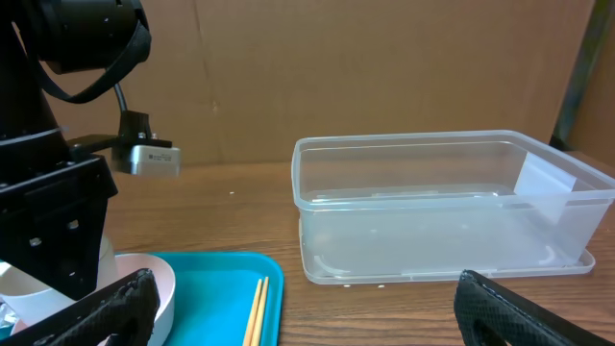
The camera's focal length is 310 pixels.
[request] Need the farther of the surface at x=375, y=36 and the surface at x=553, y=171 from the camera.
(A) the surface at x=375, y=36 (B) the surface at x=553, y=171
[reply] A
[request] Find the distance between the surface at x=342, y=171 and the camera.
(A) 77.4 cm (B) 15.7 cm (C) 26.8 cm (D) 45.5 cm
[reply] D
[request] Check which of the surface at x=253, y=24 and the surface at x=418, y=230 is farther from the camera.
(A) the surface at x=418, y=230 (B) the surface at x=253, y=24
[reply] B
